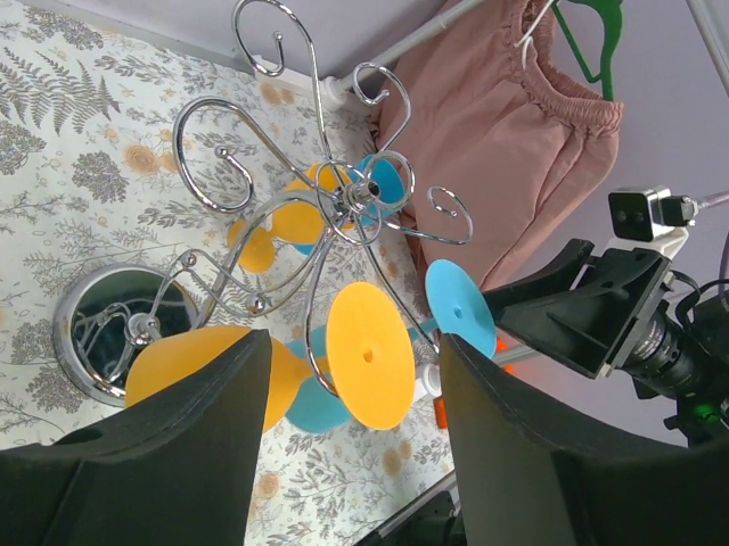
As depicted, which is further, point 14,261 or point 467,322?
point 14,261

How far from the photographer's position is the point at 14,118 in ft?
1.605

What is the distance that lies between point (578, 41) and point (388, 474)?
66.0 cm

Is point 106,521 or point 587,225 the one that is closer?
point 106,521

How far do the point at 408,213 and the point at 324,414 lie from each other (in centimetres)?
63.5

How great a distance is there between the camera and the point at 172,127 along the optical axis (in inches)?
24.94

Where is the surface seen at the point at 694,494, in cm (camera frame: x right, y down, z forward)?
(2.8, 1.9, 4.1)

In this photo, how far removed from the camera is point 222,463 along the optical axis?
0.318 ft

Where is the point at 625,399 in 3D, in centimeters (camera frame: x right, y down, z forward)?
(42.8, 20.8, 79.4)

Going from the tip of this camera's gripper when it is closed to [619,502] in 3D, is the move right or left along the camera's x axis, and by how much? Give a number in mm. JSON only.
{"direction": "right", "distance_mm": 29}

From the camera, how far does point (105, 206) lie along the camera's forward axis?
529 millimetres

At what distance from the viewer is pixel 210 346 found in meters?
0.289

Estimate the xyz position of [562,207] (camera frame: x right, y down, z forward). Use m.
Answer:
(0.261, -0.086, 0.646)

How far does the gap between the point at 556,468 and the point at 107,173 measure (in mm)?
591

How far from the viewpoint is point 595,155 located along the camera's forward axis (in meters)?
0.614

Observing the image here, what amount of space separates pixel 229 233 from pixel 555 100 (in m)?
0.459

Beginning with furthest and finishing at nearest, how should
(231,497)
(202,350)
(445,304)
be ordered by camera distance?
(445,304) → (202,350) → (231,497)

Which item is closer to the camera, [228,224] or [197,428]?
[197,428]

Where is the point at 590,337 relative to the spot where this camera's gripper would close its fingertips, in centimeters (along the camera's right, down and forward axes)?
(16.4, 2.6, 19.8)

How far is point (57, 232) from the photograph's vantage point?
1.585 feet

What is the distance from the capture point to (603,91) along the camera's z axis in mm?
619

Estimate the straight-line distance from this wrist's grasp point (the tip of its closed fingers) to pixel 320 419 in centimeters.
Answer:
24.9

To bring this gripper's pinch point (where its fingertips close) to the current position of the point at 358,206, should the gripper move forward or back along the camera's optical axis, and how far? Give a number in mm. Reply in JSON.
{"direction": "forward", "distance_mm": 153}

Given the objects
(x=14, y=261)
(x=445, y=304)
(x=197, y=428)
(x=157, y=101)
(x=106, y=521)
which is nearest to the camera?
(x=106, y=521)

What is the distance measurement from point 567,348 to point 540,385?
0.587 meters

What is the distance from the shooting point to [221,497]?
96 millimetres

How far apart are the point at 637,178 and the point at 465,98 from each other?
0.290 m
